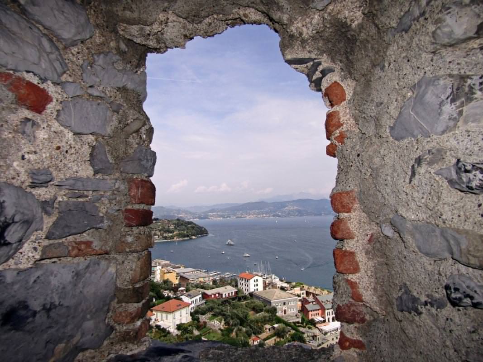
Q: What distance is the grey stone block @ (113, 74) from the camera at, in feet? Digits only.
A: 4.6
